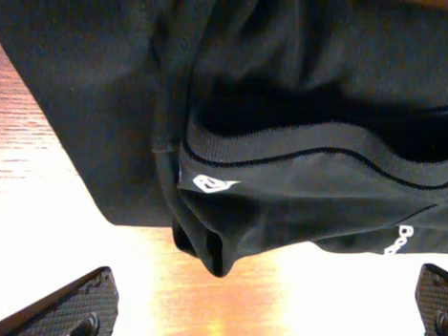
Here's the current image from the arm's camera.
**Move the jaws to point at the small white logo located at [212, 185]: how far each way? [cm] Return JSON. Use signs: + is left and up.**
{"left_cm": 2.7, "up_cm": 0.1}

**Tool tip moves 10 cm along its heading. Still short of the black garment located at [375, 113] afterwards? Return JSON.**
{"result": false}

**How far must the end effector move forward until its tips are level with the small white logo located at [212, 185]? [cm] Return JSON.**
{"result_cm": 6.1}

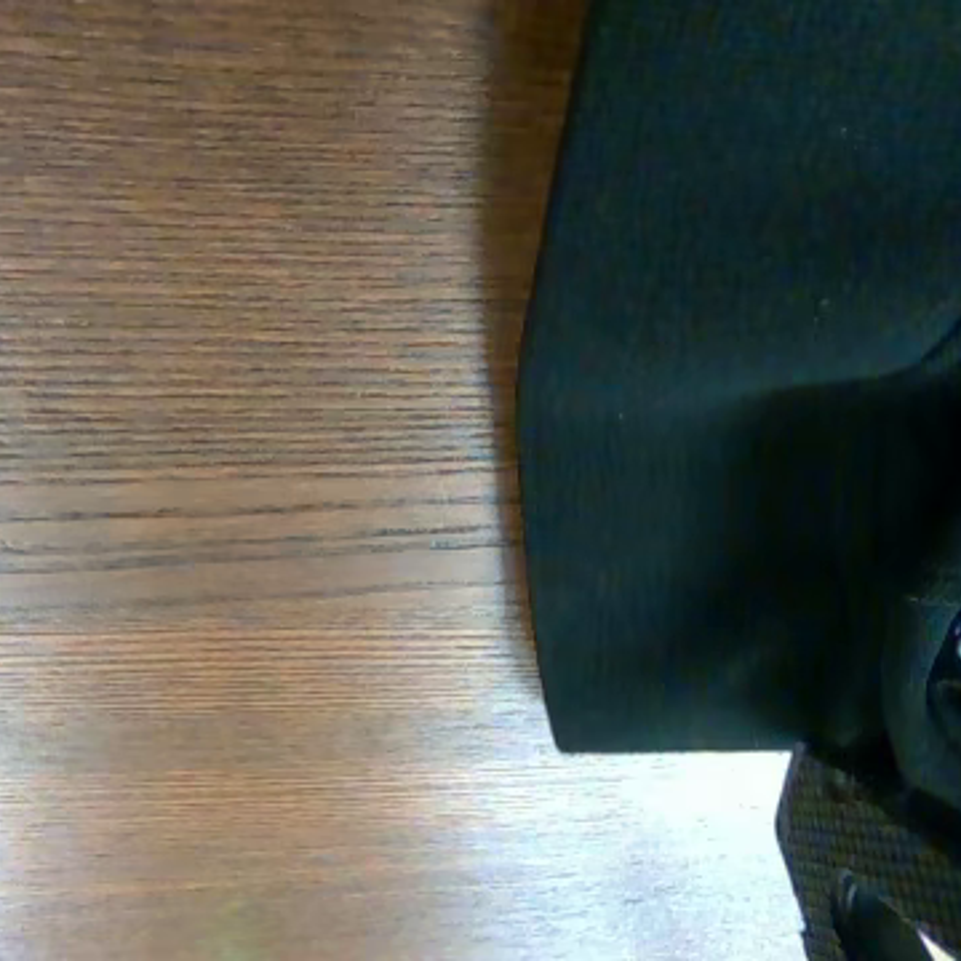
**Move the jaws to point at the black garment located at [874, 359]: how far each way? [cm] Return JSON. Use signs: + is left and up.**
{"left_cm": -8.1, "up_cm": 3.0}

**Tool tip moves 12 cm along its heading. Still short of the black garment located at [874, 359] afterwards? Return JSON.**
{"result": false}

